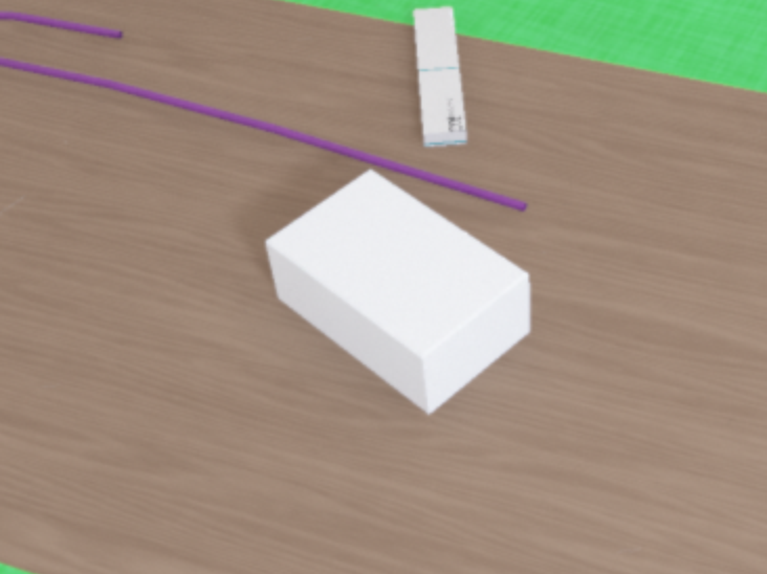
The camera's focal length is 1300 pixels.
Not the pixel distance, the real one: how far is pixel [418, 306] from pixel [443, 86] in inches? about 6.3 in
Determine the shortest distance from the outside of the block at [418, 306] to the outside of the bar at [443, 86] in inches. about 2.1 in
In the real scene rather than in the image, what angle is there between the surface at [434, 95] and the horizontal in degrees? about 0 deg
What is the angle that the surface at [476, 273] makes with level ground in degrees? about 0 deg
